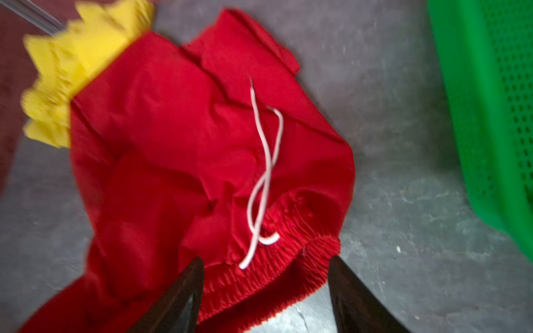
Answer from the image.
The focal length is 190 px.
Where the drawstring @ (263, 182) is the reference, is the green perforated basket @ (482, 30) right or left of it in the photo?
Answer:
right
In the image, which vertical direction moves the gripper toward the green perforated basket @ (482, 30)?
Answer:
up
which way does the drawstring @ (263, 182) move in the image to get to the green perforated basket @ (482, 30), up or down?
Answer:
up
